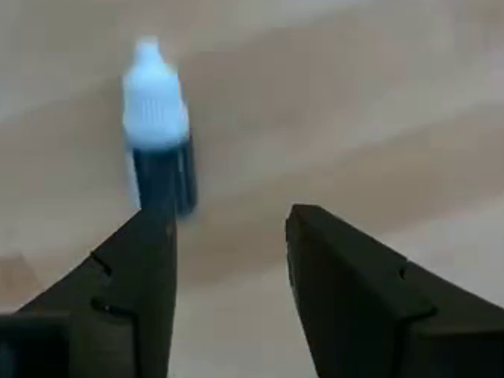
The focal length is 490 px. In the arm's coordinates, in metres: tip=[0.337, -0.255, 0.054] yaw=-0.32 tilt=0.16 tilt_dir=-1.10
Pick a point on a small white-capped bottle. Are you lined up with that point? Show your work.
Small white-capped bottle: pixel (154, 107)
Going straight down, the gripper lands at: (211, 134)
Error right in the picture ≈ -0.017 m
Error up in the picture ≈ 0.016 m
Picture right, in the arm's axes = (cos(yaw), sin(yaw)) = (cos(-0.32), sin(-0.32)) = (0.949, -0.315)
Picture up, in the arm's axes = (-sin(yaw), cos(yaw)) = (0.315, 0.949)
Move = error right · picture right + error up · picture up = -0.017 · (0.949, -0.315) + 0.016 · (0.315, 0.949) = (-0.011, 0.021) m
Target = tip + move = (0.337, -0.255) + (-0.011, 0.021) = (0.326, -0.234) m
Length of the move = √((-0.011)² + 0.021²) = 0.024 m
Lined up (within 0.02 m)? 0.024 ≥ 0.02, so no
